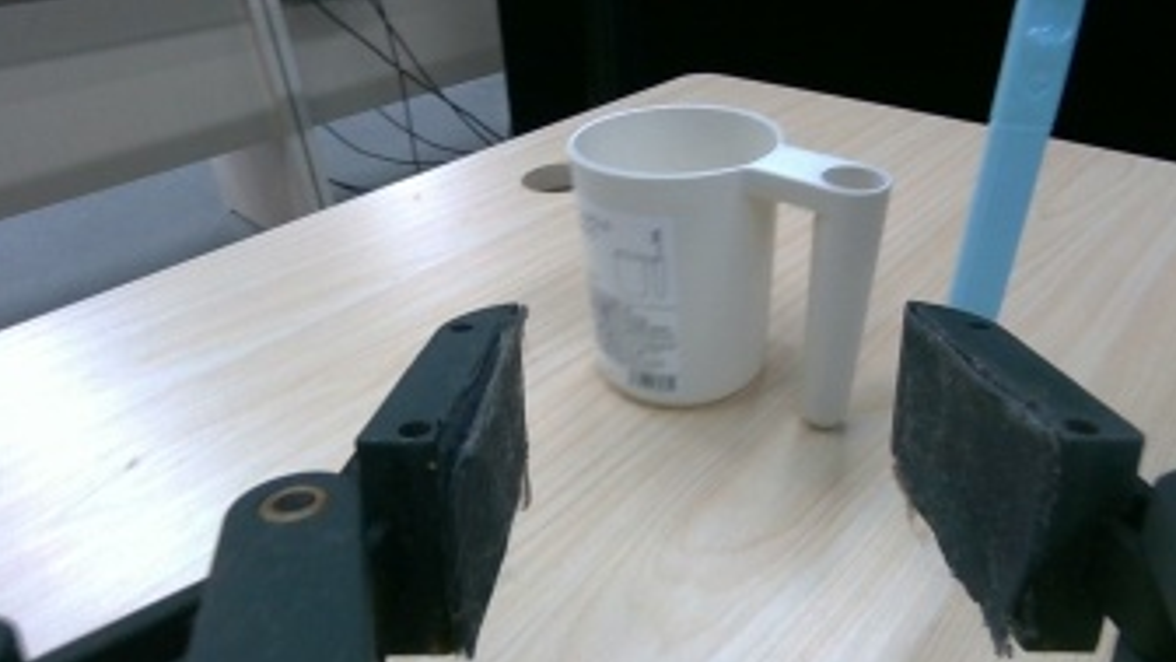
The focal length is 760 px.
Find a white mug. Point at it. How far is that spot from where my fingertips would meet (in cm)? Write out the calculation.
Where the fingertips would meet: at (715, 355), depth ≈ 11.4 cm
White mug: at (673, 292), depth ≈ 26.2 cm
Forward = object depth − fingertip depth = 26.2 − 11.4 = 14.8 cm
Right of the fingertips ≈ -0.2 cm
Down from the fingertips ≈ -1.2 cm
Total distance = √(forward² + right² + down²) = √(14.8² + (-0.2)² + (-1.2)²) = 14.8 cm
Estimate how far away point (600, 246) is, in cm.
26.6
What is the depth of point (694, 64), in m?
1.352
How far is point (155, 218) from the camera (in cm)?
202.4
